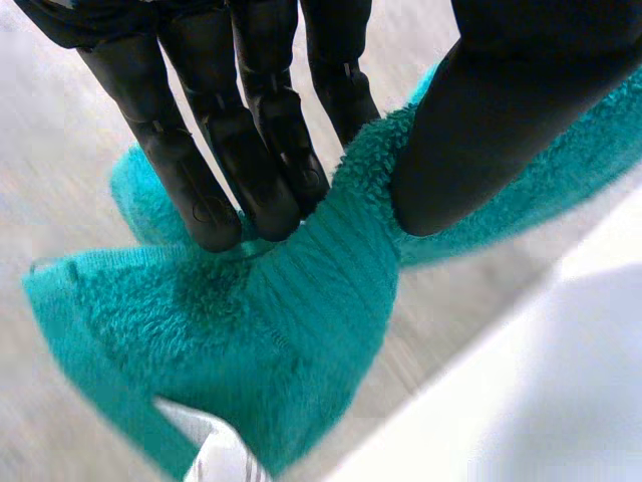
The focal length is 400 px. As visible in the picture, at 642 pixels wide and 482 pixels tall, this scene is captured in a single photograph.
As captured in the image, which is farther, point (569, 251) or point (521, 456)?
point (569, 251)

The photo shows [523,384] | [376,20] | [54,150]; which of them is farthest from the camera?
[376,20]

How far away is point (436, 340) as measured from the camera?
1.987 ft

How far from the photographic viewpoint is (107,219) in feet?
1.738

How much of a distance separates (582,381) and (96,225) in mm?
599

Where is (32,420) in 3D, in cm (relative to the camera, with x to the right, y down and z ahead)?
(-35.5, 21.6, 47.9)

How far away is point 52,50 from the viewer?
0.545 metres

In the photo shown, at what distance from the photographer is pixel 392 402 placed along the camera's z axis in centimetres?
57.7

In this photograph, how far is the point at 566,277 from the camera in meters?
0.609

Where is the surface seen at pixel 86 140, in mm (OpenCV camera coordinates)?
(-324, -144, 538)

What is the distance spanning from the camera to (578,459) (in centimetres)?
31.2

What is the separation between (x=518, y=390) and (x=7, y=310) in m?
0.622

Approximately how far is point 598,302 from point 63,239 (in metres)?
0.692

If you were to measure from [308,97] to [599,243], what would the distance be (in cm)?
52.7

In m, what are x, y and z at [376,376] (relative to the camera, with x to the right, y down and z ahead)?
(0.080, 0.193, 0.578)

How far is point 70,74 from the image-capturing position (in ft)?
1.789

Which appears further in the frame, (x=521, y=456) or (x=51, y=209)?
(x=51, y=209)

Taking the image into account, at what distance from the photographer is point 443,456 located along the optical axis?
420mm

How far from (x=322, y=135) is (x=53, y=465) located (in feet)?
1.857

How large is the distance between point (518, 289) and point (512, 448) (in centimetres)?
33.7

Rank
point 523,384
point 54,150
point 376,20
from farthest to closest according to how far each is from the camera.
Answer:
point 376,20 > point 54,150 > point 523,384

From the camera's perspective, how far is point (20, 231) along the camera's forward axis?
0.505 meters

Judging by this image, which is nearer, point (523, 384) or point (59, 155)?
point (523, 384)
